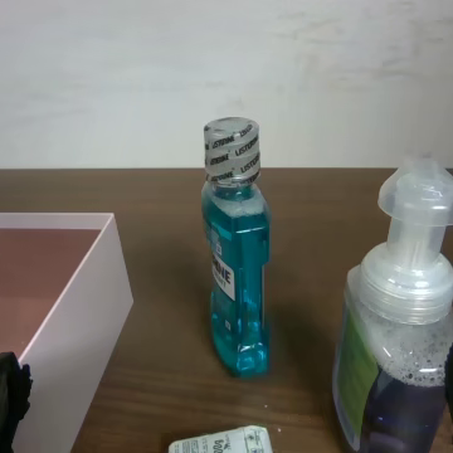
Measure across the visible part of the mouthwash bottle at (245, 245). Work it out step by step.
True size ≈ 3.6 cm
Endpoints: (210, 248), (268, 244)
Apparent size = √((268 - 210)² + (248 - 244)²) = 58 px
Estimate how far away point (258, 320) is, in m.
0.27
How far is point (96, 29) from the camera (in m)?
0.56
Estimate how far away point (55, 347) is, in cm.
23.2
